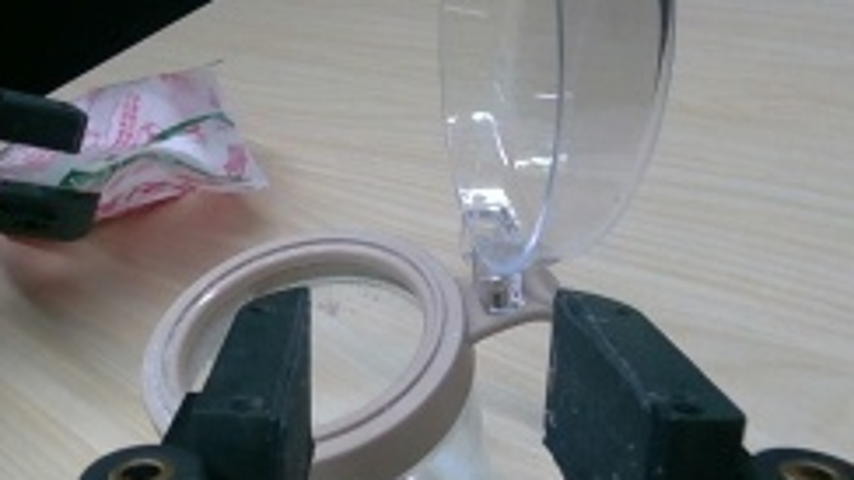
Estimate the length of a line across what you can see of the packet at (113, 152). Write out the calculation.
True size: about 7.0 cm
Endpoints: (101, 89), (125, 213)
Apparent size = sqrt((125 - 101)^2 + (213 - 89)^2) = 126 px
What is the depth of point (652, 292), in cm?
29.6
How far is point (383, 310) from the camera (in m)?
0.20
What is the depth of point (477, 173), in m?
0.18
